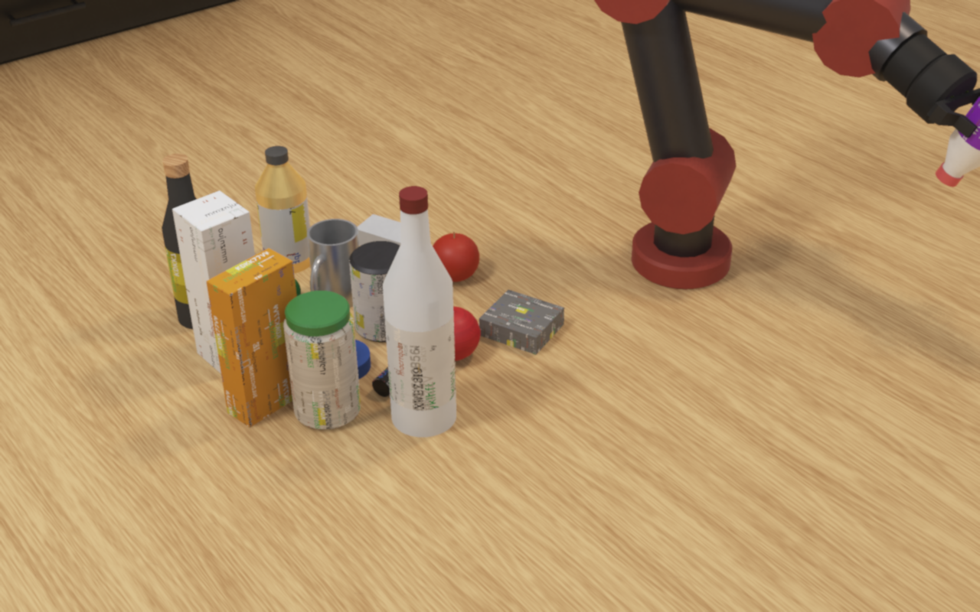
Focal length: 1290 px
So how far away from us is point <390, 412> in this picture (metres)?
1.52 metres
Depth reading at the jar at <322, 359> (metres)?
1.43 metres
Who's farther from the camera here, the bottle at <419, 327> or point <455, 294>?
Point <455, 294>
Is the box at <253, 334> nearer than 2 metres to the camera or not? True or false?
True
